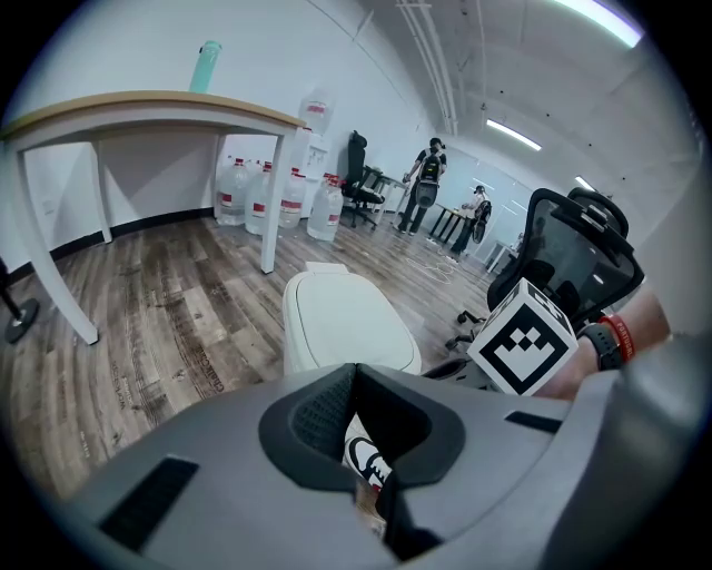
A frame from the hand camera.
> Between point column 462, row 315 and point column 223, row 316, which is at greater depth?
point column 462, row 315
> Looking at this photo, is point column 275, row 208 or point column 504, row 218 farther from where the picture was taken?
point column 504, row 218
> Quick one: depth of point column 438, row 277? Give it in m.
1.97 m
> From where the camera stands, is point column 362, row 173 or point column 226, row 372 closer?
point column 226, row 372
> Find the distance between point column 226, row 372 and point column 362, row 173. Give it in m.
2.81 m
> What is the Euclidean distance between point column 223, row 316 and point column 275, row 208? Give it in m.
0.55 m
